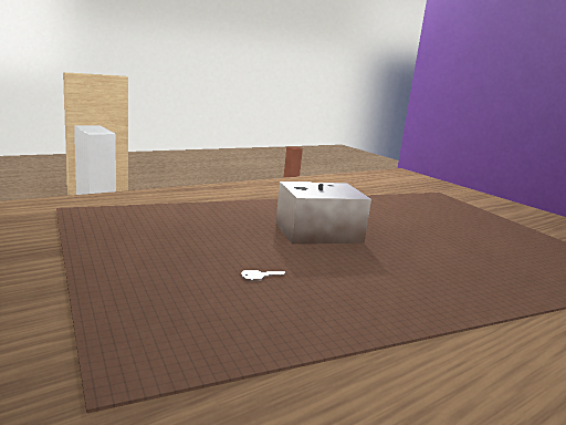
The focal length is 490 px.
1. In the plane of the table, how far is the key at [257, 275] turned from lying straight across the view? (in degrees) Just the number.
21
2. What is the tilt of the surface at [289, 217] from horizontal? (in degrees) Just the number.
90
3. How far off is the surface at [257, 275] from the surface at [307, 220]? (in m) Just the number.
0.128
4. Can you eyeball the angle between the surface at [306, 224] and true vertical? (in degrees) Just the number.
0
